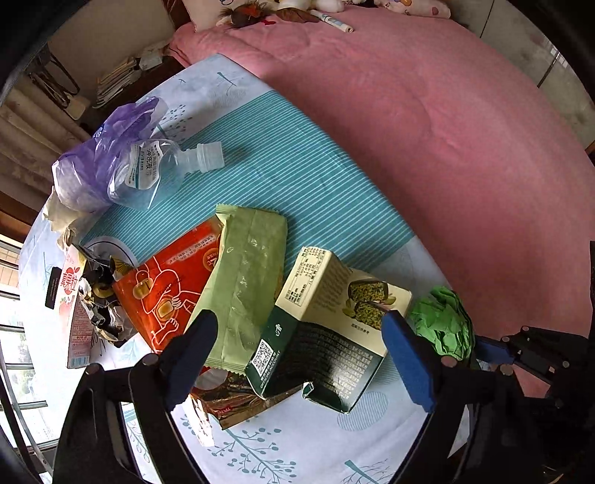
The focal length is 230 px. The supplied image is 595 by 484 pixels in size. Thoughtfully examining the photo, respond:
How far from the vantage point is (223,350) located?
13.4 cm

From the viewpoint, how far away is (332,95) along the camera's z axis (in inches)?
15.22

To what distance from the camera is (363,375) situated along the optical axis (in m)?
0.12

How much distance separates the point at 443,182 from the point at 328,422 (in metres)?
0.39

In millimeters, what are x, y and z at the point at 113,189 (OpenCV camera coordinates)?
(-166, -57, 152)

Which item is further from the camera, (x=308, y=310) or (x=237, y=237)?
(x=237, y=237)

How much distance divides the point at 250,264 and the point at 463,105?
2.126 ft

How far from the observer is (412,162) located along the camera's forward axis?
34.2 centimetres

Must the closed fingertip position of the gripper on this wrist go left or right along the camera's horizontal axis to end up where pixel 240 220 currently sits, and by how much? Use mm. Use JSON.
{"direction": "left", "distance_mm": 42}

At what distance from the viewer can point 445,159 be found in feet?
1.12

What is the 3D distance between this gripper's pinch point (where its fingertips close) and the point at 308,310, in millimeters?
16

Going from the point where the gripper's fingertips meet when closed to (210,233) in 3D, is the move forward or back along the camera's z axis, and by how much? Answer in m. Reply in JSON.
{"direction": "forward", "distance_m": 0.048}

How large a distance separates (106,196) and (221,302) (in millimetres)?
180

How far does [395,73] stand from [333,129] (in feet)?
1.01

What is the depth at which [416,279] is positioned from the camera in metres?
0.17

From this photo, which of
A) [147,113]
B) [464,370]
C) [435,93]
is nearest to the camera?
[464,370]

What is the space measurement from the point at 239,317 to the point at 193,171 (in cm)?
13.9

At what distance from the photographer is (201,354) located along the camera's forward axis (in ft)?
0.28

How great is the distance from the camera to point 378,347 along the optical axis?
127 mm

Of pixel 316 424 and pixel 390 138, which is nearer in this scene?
pixel 316 424

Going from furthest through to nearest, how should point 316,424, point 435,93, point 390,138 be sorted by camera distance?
point 435,93
point 390,138
point 316,424

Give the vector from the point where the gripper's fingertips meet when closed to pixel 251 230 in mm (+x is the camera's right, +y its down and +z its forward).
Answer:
(-33, -51, 35)

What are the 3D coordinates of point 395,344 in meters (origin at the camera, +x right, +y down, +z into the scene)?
(0.046, 0.043, 0.092)

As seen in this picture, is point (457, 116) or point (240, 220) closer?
point (240, 220)

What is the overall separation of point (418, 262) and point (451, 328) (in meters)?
0.07

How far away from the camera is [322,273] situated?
0.391 ft

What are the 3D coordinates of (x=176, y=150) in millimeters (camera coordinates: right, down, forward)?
(-109, -92, 173)
